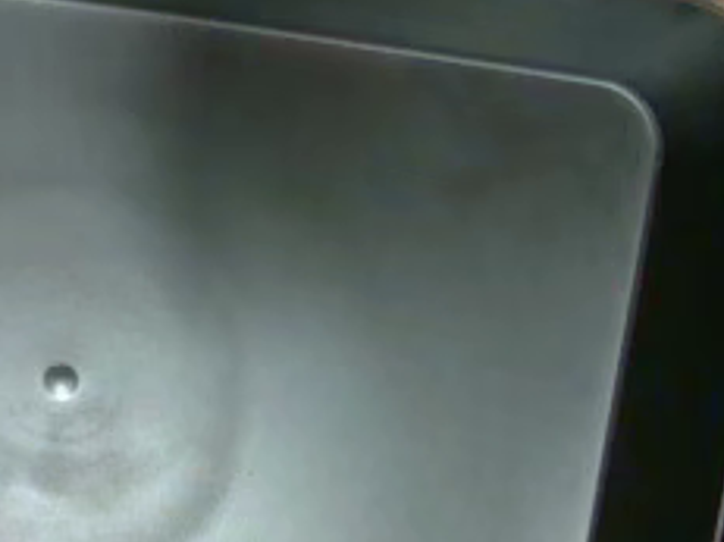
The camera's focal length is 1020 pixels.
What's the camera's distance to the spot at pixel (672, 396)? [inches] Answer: 8.6
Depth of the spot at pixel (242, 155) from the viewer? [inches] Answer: 8.8
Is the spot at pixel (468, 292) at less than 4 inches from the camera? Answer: No.
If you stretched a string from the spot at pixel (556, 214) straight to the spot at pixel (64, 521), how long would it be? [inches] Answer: 5.1
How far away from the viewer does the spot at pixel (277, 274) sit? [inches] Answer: 8.9
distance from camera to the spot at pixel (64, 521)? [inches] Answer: 8.8
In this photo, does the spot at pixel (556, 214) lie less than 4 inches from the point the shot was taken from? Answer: No.
